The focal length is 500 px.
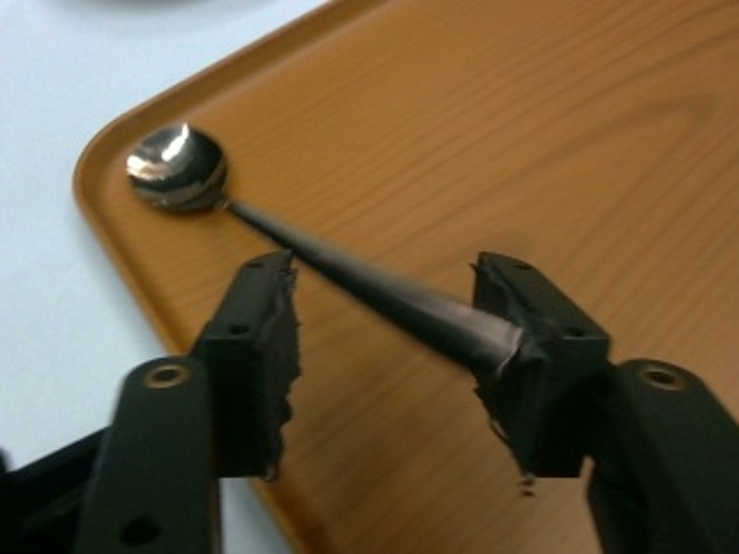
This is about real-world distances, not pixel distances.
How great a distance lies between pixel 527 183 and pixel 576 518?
0.11m

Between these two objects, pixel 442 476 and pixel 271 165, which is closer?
pixel 442 476

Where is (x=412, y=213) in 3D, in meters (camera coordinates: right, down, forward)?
(0.015, -0.023, 0.185)

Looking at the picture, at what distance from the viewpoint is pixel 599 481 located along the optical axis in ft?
0.24

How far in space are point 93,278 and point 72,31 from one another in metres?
0.17

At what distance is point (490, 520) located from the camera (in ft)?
0.44

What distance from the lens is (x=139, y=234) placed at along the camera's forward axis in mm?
187

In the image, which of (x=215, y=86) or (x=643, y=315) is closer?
(x=643, y=315)

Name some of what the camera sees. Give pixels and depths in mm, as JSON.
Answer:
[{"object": "spoon", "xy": [183, 174], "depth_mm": 181}]

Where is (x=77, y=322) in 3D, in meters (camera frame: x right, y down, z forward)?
(-0.104, 0.016, 0.171)

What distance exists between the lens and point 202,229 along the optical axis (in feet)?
0.61

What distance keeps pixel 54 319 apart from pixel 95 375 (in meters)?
0.03

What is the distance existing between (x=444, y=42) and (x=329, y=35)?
0.05 m

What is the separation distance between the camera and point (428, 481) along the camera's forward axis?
0.457ft

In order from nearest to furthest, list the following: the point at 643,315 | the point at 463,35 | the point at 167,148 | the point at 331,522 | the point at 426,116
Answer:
the point at 331,522, the point at 643,315, the point at 167,148, the point at 426,116, the point at 463,35

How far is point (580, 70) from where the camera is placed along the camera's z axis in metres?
0.22

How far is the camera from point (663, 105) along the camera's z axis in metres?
0.21

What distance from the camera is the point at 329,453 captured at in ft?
0.47
